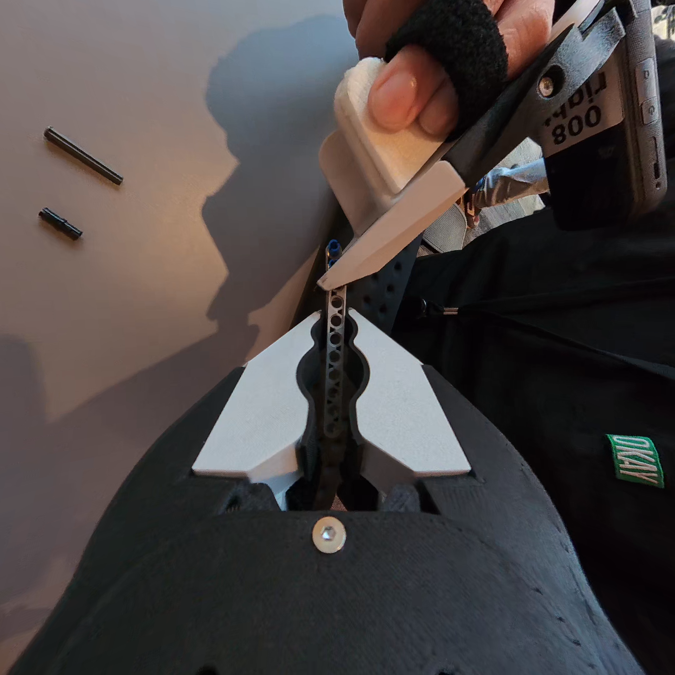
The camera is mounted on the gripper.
Q: Judging from the image, how far is the long black rod at (83, 155) from the short black peg at (60, 223)? (Unit: centimeters)
A: 3.6 centimetres.
Q: From the camera, how far is the counter at (109, 292)? (Unit: centimeters)
A: 15.9 centimetres.
Q: Farther one, the spot at pixel (74, 441) or the grey strip at (336, 347)?
A: The spot at pixel (74, 441).
Q: Is it the case that the long black rod at (83, 155) lies farther from the camera than the spot at pixel (253, 464)?
A: Yes.
Q: At what distance from the camera does the short black peg at (60, 223) appear? (Unit: centimeters)
A: 14.0 centimetres.
Q: I'm wondering how far the counter at (109, 292) is from the grey strip at (336, 347). (Unit: centimeters)
A: 13.3 centimetres.
Q: From the camera, how far is the spot at pixel (52, 299)? (Unit: centimeters)
A: 14.6 centimetres.
Q: Compute the depth of the spot at pixel (106, 140) in camera coordinates. (Unit: centimeters)
A: 14.9 centimetres.
